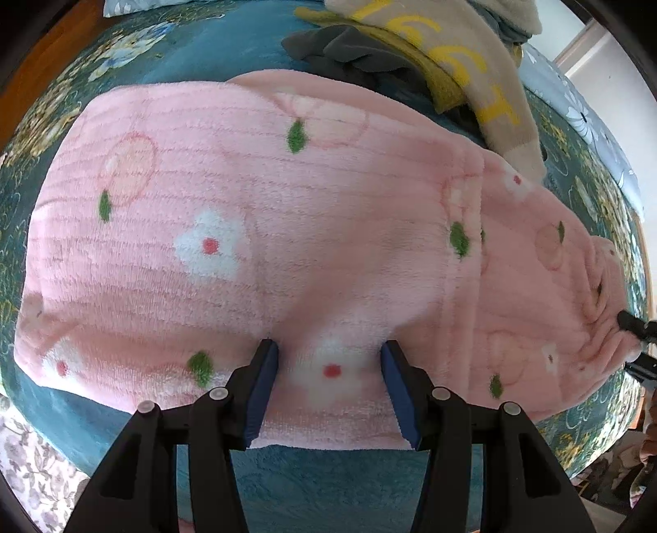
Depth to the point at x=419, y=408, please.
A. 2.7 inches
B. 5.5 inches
A. 2.7 inches
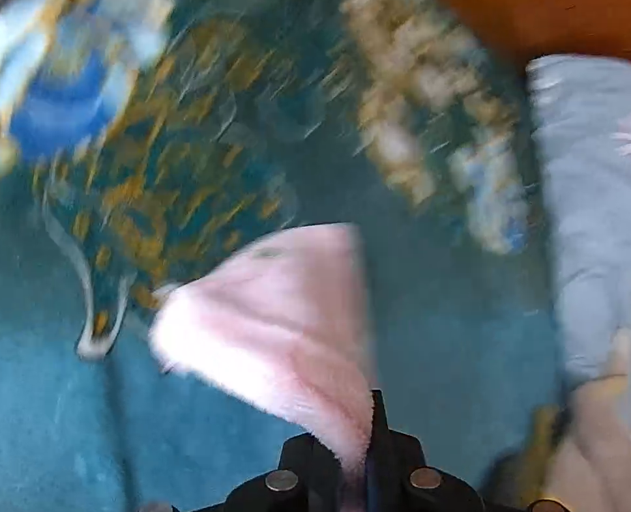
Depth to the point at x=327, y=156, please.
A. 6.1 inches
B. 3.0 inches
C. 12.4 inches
C. 12.4 inches
